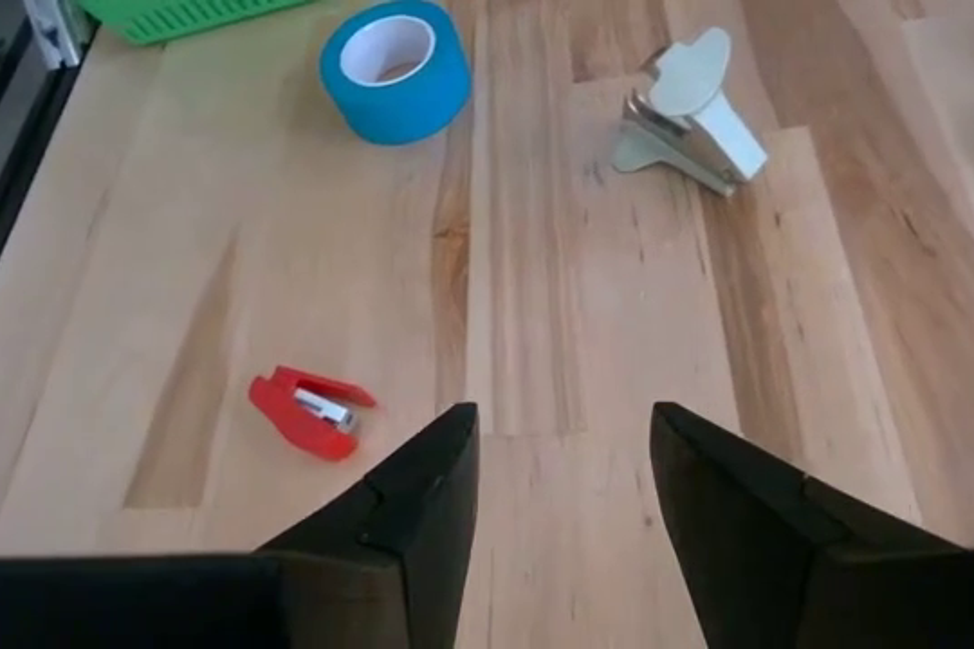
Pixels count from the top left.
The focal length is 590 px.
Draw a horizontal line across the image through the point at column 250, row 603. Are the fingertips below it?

no

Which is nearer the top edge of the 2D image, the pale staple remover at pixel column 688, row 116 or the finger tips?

the pale staple remover at pixel column 688, row 116

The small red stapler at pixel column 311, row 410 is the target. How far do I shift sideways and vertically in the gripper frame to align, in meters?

0.079 meters left, 0.038 meters down

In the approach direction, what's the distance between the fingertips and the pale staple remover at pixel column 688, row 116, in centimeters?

11.1 centimeters

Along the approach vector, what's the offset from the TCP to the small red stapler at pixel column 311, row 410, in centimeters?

7.4 centimeters

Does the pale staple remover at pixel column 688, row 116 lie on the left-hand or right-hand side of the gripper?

right

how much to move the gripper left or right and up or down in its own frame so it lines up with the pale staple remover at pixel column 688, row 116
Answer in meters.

0.045 meters right, 0.053 meters up

